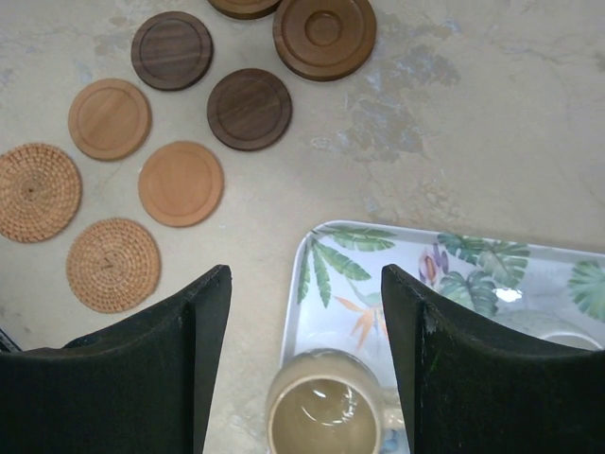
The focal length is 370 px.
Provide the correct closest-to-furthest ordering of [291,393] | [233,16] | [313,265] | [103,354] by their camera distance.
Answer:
[103,354]
[291,393]
[313,265]
[233,16]

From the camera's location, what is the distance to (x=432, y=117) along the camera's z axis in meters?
0.39

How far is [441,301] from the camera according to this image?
0.338 ft

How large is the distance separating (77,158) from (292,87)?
0.807 feet

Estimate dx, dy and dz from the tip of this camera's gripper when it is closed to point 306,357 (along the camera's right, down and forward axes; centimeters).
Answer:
(-0.1, 8.9, 16.0)

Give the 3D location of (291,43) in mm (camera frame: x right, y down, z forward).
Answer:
(-18, -198, 390)

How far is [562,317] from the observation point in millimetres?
357

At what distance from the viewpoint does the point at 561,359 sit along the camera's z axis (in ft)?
0.15

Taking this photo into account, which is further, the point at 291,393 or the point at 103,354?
the point at 291,393

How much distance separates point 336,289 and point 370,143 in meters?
0.15

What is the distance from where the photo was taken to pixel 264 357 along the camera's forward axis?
1.226ft

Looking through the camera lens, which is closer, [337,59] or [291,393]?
[291,393]

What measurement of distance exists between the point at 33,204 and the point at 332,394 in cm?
37.0

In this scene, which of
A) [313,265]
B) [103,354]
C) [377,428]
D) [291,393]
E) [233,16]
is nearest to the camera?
[103,354]

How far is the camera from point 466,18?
15.47 inches

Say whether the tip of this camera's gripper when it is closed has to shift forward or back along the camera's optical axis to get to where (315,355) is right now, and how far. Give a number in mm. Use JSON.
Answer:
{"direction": "forward", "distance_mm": 163}

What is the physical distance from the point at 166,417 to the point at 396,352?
2.97 inches

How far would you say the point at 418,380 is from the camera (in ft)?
0.33

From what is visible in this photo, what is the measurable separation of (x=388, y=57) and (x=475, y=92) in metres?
0.10

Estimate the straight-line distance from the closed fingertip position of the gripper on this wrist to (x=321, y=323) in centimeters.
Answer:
23.3

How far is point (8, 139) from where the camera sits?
15.94 inches

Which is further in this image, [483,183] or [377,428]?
[483,183]

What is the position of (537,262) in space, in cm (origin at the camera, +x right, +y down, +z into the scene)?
(22.6, 3.0, 36.4)

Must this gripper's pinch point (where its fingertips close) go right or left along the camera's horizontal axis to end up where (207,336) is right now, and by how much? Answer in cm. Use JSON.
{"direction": "left", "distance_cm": 3.0}

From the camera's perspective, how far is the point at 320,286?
0.37 meters

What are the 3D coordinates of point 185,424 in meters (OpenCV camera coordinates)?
(-0.032, 0.050, 0.095)

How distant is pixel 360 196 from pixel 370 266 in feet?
0.24
